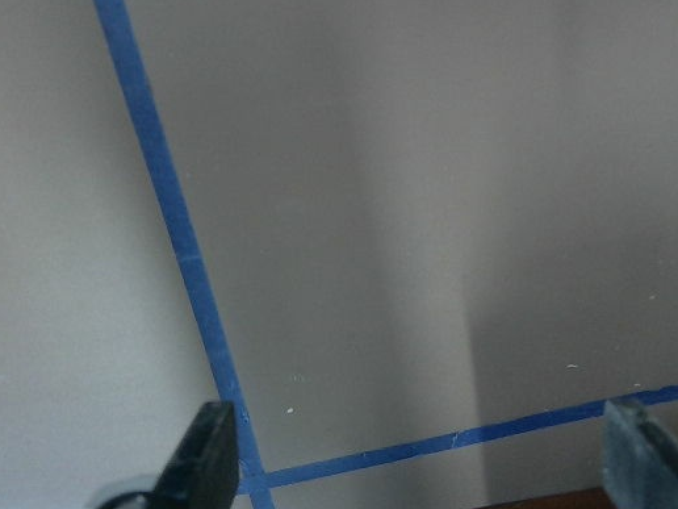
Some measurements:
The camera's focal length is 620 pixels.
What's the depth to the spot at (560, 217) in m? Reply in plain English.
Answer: The range from the camera to the spot at (560, 217) is 0.255 m.
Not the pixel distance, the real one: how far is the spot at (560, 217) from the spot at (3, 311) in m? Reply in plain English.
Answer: The spot at (3, 311) lies at a distance from the spot at (560, 217) of about 0.231 m.
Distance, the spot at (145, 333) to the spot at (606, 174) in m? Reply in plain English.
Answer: The spot at (145, 333) and the spot at (606, 174) are 0.203 m apart.
